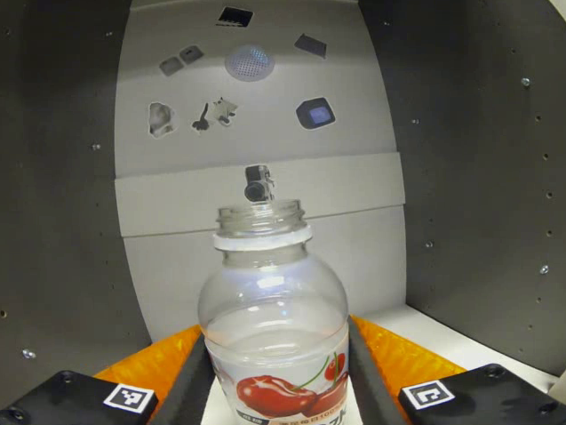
camera depth of the white back panel at (252, 127) (meters):
0.338
the spot at (251, 401) distance from the white back panel at (252, 127) (meters):
0.320
lens-to-white cabinet shelf at (421, 332) distance (meters):
0.290
est. distance the spot at (462, 378) to the white cabinet shelf at (421, 332) (meters):
0.270
the spot at (162, 12) distance from lens (meters):
0.301
farther from lens, the spot at (450, 54) or the spot at (400, 59):
spot at (400, 59)
depth to the spot at (462, 378) (meters):
0.065
the spot at (514, 220) distance to camera (meters):
0.182
